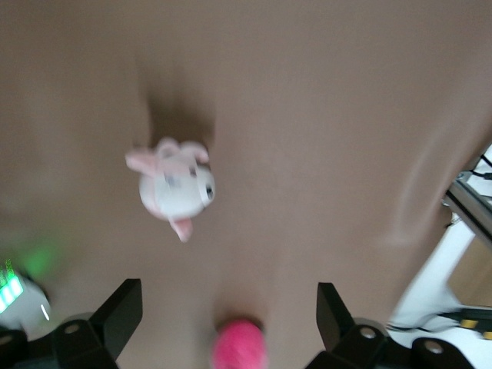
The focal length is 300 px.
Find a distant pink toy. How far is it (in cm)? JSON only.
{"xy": [241, 346], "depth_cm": 75.9}
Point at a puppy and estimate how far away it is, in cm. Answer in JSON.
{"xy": [173, 184], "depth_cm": 45.8}
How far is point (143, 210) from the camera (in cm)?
65.4
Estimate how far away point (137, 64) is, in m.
0.487
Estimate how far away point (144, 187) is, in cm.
47.0
